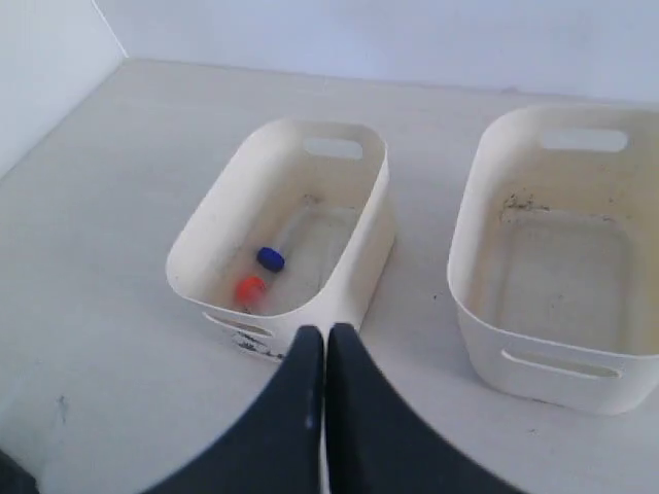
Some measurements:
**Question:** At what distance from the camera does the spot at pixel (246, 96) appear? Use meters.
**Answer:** The depth of the spot at pixel (246, 96) is 0.911 metres.

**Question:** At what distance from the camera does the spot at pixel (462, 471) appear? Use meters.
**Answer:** The depth of the spot at pixel (462, 471) is 0.063 metres.

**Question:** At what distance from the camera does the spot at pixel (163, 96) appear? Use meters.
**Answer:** The depth of the spot at pixel (163, 96) is 0.989 metres.

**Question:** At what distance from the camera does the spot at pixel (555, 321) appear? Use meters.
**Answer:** The depth of the spot at pixel (555, 321) is 0.507 metres.

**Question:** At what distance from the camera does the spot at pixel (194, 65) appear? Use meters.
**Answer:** The depth of the spot at pixel (194, 65) is 1.031 metres.

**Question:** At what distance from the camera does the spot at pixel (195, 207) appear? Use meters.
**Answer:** The depth of the spot at pixel (195, 207) is 0.763 metres.

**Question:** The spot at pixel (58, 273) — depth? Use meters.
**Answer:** The distance from the camera to the spot at pixel (58, 273) is 0.752 metres.

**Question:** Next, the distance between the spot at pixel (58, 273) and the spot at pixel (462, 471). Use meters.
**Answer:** The distance of the spot at pixel (58, 273) from the spot at pixel (462, 471) is about 0.804 metres.

